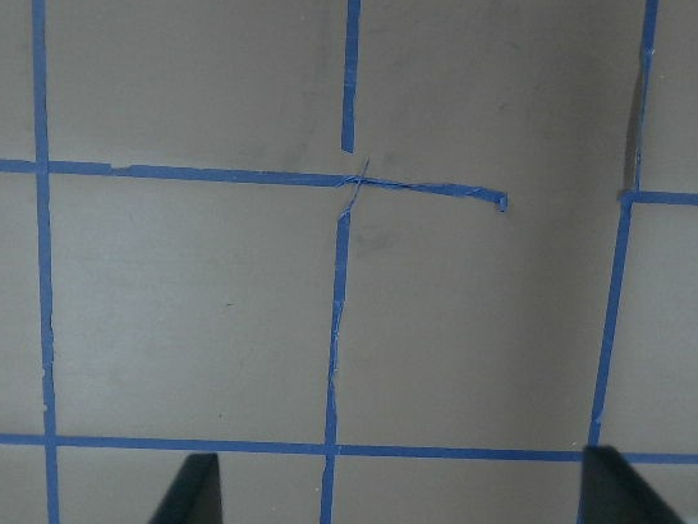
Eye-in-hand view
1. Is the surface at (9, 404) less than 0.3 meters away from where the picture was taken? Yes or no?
no
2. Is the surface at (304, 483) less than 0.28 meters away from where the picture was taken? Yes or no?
no
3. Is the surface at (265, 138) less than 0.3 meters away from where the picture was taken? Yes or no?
no
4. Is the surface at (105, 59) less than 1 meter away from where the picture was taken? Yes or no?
yes
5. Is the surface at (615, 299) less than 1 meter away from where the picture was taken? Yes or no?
yes
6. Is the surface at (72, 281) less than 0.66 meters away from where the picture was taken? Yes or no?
yes
